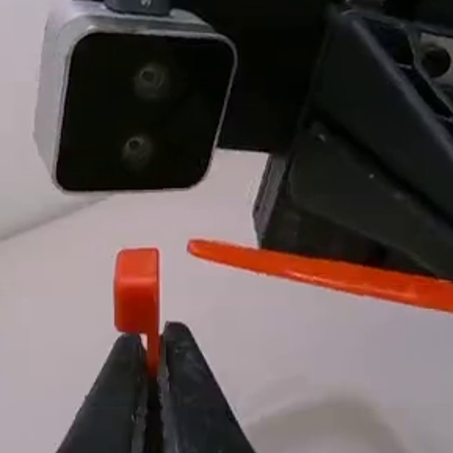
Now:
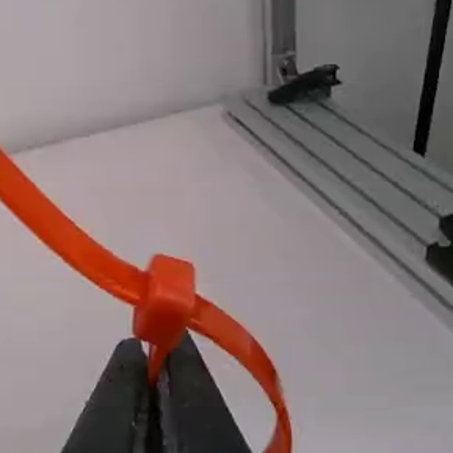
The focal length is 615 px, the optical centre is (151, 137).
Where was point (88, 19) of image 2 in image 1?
hidden
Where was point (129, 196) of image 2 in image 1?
hidden
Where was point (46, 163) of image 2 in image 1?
[235, 162]
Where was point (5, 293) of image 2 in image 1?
[225, 278]
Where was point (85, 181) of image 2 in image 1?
hidden
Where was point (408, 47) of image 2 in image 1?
out of view
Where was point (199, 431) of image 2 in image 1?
on the gripper
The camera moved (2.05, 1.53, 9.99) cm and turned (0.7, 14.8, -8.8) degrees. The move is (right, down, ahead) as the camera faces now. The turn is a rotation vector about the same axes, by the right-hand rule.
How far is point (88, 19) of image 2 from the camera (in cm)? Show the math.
Match in image 1: hidden, so can't triangulate
Depth by eye ≈ 82.7 cm
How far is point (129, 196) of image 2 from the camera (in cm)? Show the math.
Match in image 1: hidden, so can't triangulate
Depth by eye ≈ 73.6 cm
